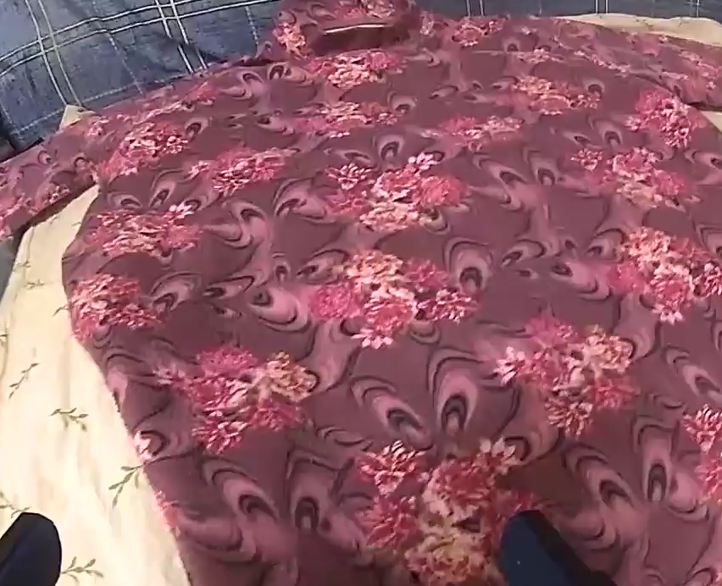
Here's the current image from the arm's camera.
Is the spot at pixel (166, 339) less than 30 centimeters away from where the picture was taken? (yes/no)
yes
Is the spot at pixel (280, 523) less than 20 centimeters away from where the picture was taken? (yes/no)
yes
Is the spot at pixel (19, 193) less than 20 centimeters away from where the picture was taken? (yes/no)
no
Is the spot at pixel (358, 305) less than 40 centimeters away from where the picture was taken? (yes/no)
yes
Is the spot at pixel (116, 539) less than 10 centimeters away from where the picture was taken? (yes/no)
no
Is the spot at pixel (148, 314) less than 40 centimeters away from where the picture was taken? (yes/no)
yes
